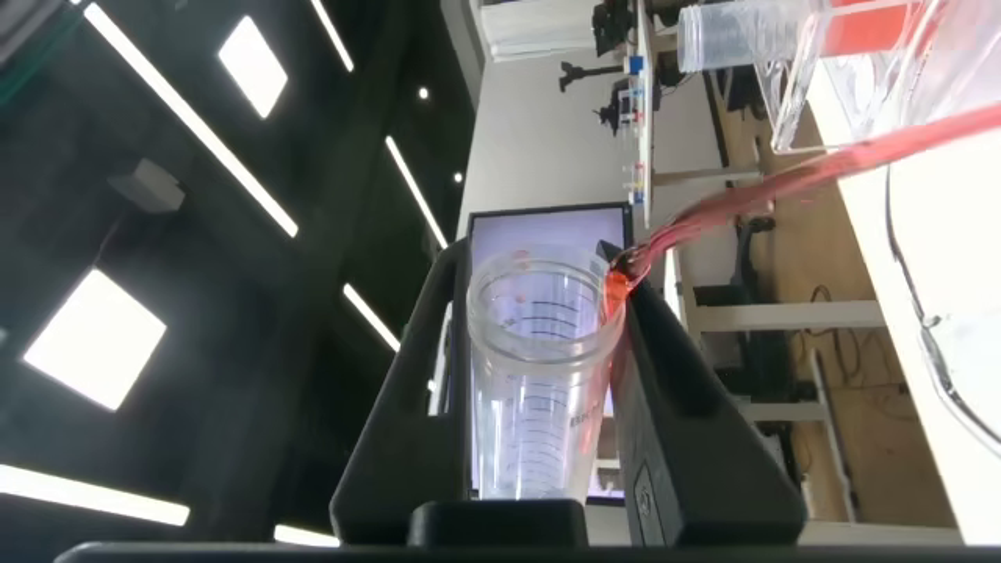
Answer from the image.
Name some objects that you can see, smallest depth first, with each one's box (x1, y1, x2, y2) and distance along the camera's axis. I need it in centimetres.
clear plastic container: [860, 0, 1001, 136]; 22.2 cm
white table: [809, 66, 1001, 544]; 24.0 cm
clear plastic container: [677, 0, 816, 72]; 24.0 cm
black cable: [885, 166, 1001, 450]; 25.6 cm
white table: [665, 246, 884, 524]; 155.2 cm
monitor: [468, 203, 633, 502]; 345.9 cm

